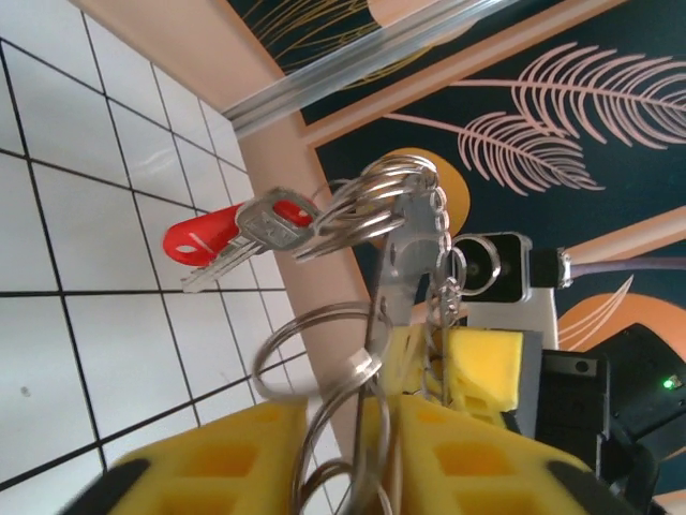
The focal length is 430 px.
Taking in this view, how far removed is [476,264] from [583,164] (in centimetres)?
47.6

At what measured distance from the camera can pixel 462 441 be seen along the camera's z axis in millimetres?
71

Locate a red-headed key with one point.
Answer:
(204, 238)

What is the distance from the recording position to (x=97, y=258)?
320 mm

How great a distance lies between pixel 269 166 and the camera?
74.4 centimetres

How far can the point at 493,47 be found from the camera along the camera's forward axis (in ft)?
2.167

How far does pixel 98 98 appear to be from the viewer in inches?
15.47

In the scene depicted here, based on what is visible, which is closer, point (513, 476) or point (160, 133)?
point (513, 476)

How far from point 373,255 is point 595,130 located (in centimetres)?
37.6

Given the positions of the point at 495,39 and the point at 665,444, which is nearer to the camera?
the point at 665,444

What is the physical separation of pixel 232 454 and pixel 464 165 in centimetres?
65.5

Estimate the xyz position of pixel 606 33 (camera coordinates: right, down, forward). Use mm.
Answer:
(390, -332, 617)

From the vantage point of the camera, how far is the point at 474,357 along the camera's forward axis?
0.563 feet

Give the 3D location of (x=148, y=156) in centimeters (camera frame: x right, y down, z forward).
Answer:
(-20.0, -10.8, 43.7)

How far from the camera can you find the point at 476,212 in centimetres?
65.4

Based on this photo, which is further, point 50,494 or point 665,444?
point 665,444

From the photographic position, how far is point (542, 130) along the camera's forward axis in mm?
635

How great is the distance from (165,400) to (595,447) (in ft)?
0.958
